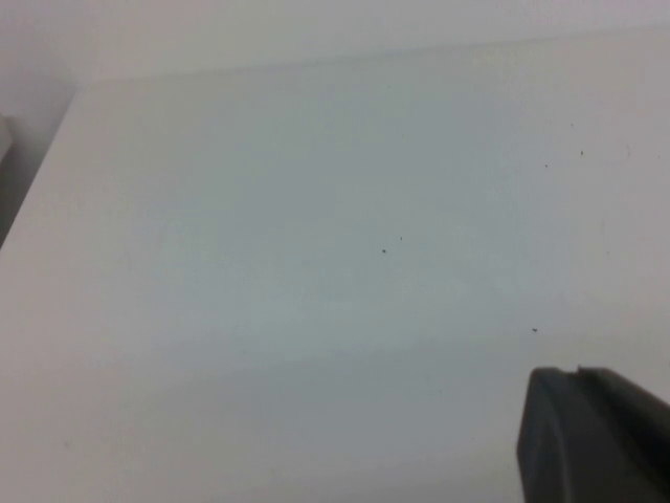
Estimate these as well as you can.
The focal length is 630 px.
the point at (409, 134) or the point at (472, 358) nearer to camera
the point at (472, 358)

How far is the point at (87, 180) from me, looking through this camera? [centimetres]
45.9 centimeters

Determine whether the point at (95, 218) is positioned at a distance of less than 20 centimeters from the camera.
no

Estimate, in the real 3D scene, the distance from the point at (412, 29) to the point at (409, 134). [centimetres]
13.9 centimeters

